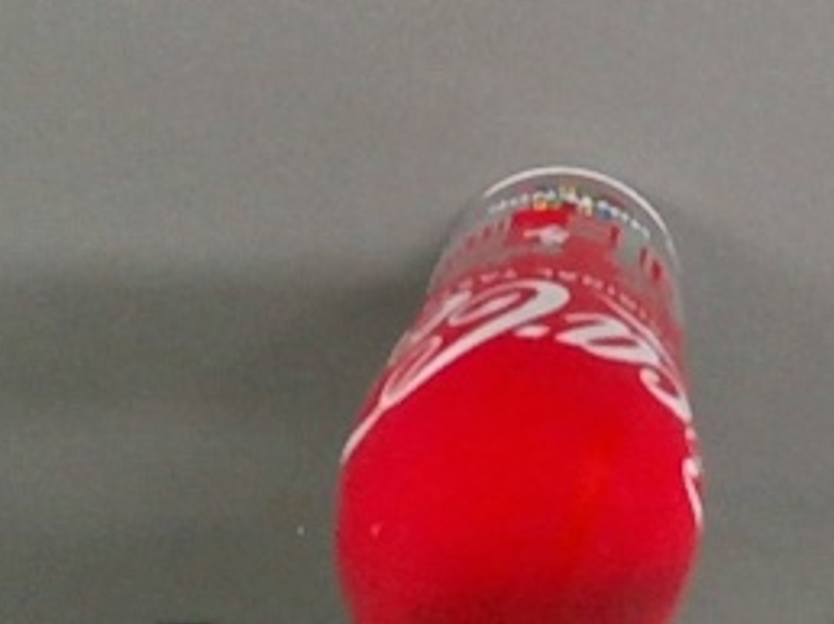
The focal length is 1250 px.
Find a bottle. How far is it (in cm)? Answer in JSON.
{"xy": [518, 525], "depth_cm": 12.9}
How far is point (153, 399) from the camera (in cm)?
29.0
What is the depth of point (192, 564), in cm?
30.1
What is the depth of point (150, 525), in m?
0.298
